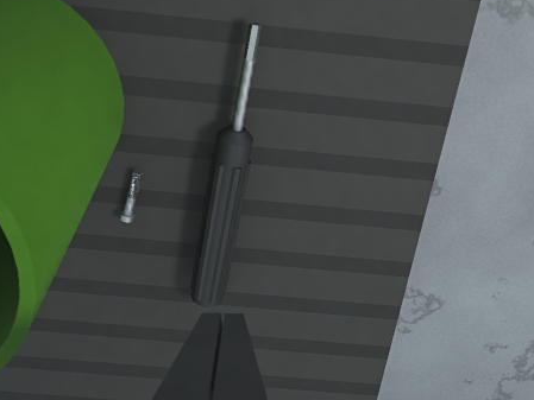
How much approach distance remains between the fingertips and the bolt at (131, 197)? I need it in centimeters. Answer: 7.3 centimeters
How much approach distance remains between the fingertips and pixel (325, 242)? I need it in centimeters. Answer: 7.8 centimeters
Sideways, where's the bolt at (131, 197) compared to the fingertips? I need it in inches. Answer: Left 1.4 inches
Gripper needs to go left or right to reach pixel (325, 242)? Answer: Right
